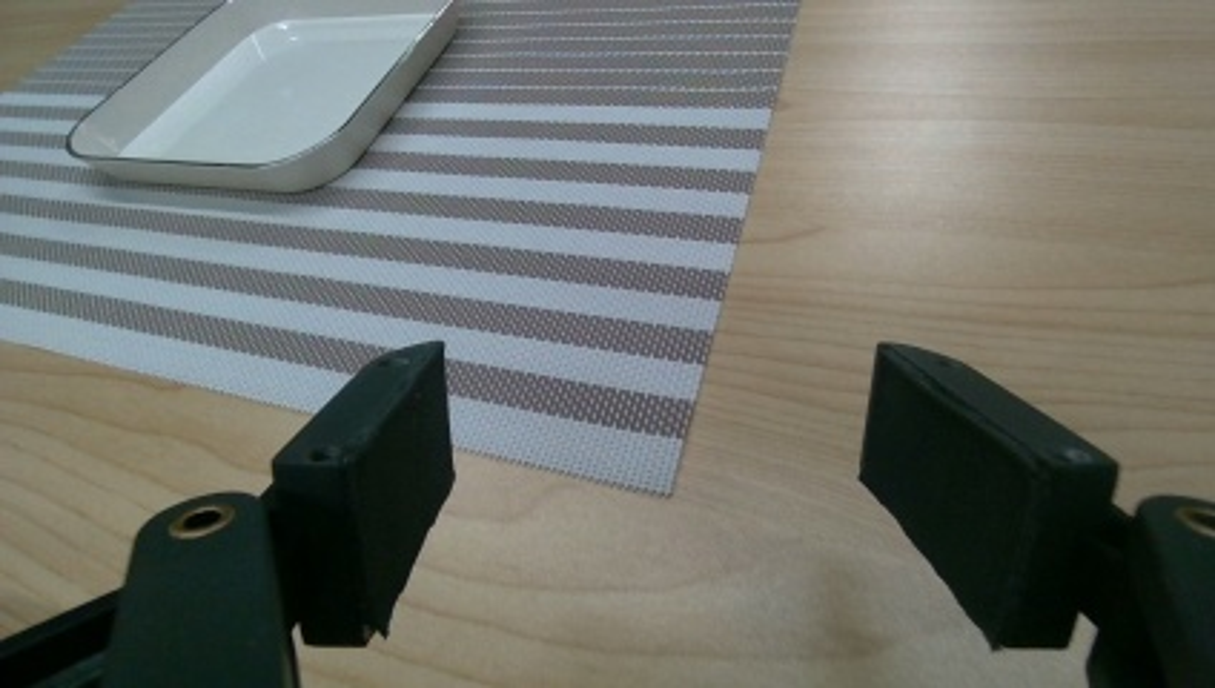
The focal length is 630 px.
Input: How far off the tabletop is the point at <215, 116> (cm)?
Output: Around 0.0 cm.
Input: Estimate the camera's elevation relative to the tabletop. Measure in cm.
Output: Around 14.0 cm.
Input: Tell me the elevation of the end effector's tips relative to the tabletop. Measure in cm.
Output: Around 4.6 cm.
